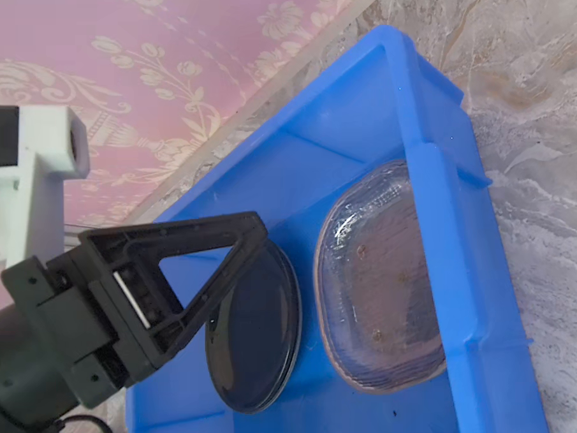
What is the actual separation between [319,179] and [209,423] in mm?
261

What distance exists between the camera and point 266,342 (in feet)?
1.31

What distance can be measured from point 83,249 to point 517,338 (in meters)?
0.23

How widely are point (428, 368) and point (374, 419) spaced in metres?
0.09

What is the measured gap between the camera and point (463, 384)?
0.542ft

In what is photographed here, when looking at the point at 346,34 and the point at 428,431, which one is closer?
the point at 428,431

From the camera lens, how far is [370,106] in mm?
283

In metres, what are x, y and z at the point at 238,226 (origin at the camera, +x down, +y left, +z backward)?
(0.006, 0.024, -0.257)

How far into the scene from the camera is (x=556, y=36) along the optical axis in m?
0.24

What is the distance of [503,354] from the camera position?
20.4cm

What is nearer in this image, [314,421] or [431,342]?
[431,342]

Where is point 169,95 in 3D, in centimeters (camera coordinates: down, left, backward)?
(-13.2, 12.9, -56.9)

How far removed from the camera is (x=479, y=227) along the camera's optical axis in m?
0.24

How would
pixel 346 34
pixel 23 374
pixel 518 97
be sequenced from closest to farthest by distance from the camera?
pixel 23 374 < pixel 518 97 < pixel 346 34

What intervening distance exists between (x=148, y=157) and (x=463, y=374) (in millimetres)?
604

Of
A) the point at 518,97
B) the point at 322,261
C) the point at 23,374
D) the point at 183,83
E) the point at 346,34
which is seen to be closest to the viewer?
the point at 23,374

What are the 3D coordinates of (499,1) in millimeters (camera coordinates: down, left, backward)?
(-143, -148, -282)

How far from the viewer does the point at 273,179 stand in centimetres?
36.5

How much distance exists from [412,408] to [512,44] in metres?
0.25

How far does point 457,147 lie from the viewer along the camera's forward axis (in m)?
0.25

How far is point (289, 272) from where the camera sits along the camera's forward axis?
1.271 ft
